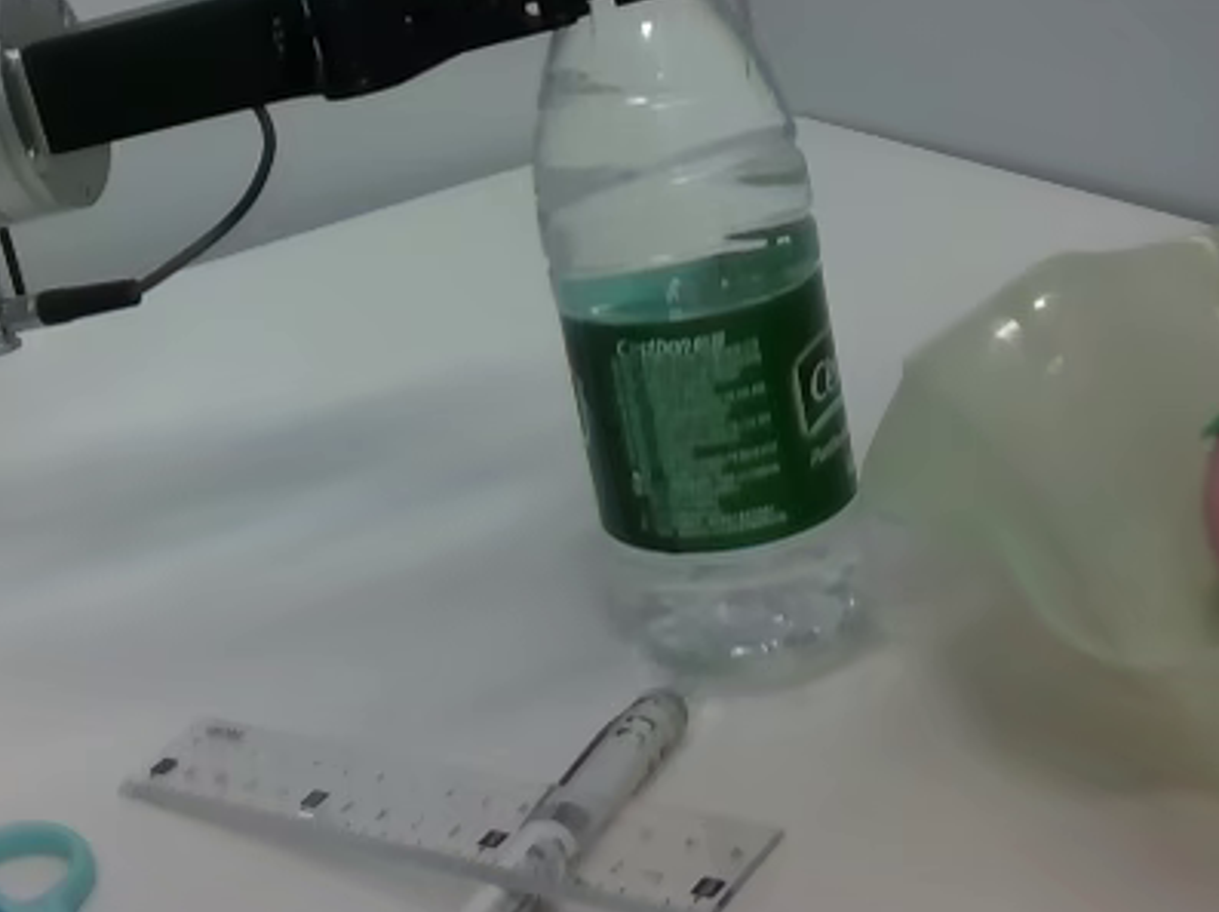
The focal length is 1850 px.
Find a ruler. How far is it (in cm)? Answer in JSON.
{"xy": [667, 867], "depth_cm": 34.7}
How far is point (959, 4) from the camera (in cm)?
71.9
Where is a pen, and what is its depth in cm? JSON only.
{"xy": [606, 775], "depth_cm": 38.0}
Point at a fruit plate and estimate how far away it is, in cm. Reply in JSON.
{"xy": [1042, 449], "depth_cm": 43.1}
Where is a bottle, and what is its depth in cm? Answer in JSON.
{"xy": [673, 198], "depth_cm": 39.5}
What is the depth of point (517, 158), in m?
0.87
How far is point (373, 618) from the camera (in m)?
0.48
